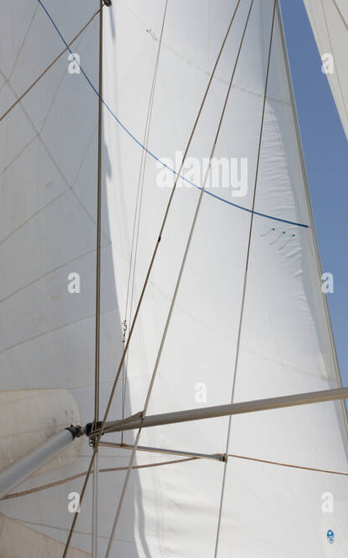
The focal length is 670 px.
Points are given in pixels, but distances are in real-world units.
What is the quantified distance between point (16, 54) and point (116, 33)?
89cm

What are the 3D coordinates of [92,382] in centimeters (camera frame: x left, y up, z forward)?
(50, -63, 424)

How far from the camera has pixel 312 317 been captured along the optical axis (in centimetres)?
528

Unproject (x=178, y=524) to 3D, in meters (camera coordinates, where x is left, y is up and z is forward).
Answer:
(-0.04, -1.62, 4.65)

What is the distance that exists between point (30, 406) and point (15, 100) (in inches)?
70.7

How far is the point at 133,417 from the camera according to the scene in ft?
11.6

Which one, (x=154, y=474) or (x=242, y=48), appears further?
(x=242, y=48)

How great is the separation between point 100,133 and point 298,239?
104 inches

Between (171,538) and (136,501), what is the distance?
0.34 metres

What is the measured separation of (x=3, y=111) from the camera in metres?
3.92

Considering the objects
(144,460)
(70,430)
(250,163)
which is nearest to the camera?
(70,430)

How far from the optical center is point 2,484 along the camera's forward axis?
3052 millimetres

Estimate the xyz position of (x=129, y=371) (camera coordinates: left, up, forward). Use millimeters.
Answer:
(290, -605, 4559)

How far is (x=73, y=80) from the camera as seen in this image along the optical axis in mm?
4280

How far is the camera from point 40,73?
13.5 feet

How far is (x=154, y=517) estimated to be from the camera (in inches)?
181

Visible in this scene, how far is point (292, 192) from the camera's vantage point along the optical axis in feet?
18.1

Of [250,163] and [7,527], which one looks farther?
[250,163]

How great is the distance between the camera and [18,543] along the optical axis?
13.1 ft

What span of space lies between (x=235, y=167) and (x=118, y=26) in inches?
60.1

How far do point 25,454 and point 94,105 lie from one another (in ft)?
7.32

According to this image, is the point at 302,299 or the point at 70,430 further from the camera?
the point at 302,299

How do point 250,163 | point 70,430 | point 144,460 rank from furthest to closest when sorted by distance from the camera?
point 250,163
point 144,460
point 70,430
